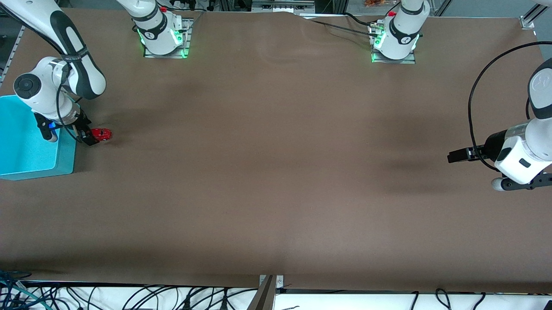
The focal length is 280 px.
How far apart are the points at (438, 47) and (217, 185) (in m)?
1.143
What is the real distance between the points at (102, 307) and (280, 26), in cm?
129.3
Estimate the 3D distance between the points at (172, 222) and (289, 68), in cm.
78.3
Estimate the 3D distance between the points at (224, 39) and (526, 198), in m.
1.383
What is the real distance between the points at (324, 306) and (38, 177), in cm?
115.7
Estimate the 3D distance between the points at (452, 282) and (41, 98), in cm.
140.2
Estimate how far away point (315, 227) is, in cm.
101.5
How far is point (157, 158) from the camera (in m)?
1.101
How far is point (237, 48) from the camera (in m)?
1.259
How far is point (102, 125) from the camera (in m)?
1.148
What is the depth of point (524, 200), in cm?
105.2
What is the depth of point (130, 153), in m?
1.112
